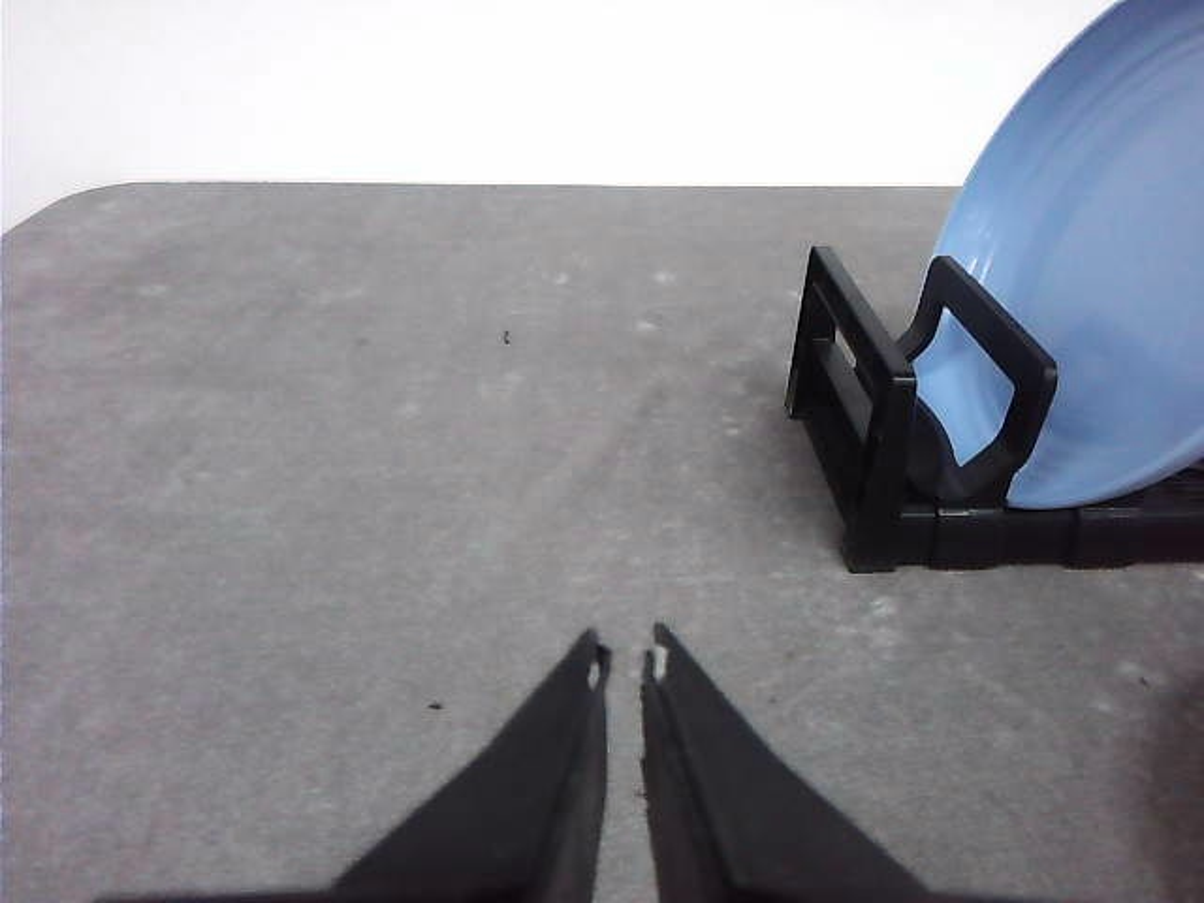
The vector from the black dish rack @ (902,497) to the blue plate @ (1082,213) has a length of one hundred sixty-one millimetres.
